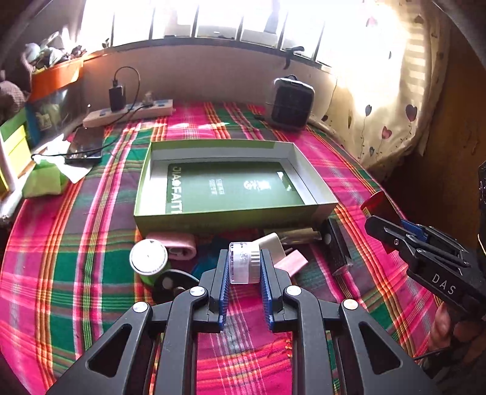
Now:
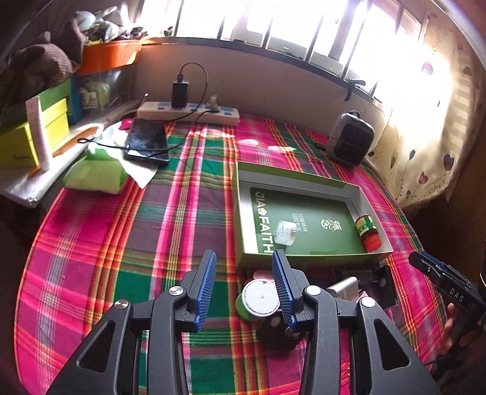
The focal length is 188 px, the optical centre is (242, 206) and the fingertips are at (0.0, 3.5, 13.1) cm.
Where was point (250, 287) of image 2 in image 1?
[137, 247]
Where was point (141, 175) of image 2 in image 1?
[74, 173]
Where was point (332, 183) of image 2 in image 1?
[261, 145]
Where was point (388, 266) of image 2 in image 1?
[336, 221]
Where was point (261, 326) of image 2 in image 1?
[154, 287]
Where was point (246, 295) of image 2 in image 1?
[132, 254]
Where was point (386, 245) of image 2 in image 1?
[328, 196]
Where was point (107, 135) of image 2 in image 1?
[51, 148]
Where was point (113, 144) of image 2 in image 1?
[56, 153]
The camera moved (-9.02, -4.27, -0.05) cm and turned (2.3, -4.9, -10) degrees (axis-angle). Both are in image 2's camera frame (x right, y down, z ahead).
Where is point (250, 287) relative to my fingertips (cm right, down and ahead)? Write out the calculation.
Match in image 1: (137, 247)
Lens distortion: too large to triangulate
Depth by eye: about 14.9 cm
Right of the camera: about 0.7 cm
Down from the camera: about 6.9 cm
Offset = (right, down, depth) - fingertips = (0.7, 6.9, 14.9) - (0.0, 3.5, 13.1) = (0.7, 3.4, 1.8) cm
If I closed now, would that point be between the fingertips? no
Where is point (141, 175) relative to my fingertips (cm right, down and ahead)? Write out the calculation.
Match in image 1: (74, 173)
Lens distortion: too large to triangulate
Depth by eye: about 22.5 cm
Right of the camera: about -13.7 cm
Down from the camera: about -4.2 cm
Offset = (right, down, depth) - fingertips = (-13.7, -4.2, 22.5) - (0.0, 3.5, 13.1) = (-13.7, -7.7, 9.4) cm
If I closed now, would that point be between the fingertips? no
